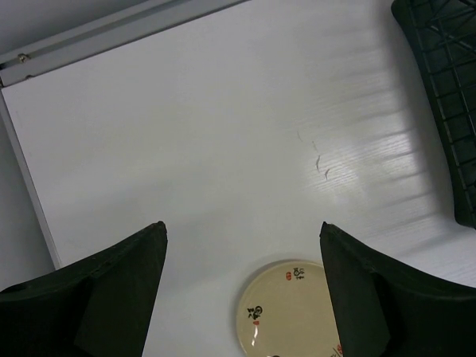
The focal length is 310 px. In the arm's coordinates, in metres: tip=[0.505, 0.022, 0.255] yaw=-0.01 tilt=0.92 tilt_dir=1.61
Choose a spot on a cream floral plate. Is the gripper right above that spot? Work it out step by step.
Cream floral plate: at (287, 334)
Spot straight below the gripper: (261, 215)
Offset right in the picture ≈ 0.031 m
Offset up in the picture ≈ -0.149 m
Picture right, in the arm's axes = (cos(yaw), sin(yaw)) = (cos(-0.01), sin(-0.01)) = (1.000, -0.010)
Picture up, in the arm's axes = (-sin(yaw), cos(yaw)) = (0.010, 1.000)
Move = offset right × picture right + offset up × picture up = 0.031 × (1.000, -0.010) + (-0.149) × (0.010, 1.000) = (0.030, -0.149) m
New position = tip + move = (0.505, 0.022) + (0.030, -0.149) = (0.535, -0.127) m
Distance to move = √(0.030² + (-0.149)²) = 0.152 m
Lined up (within 0.02 m)? 0.152 ≥ 0.02, so no
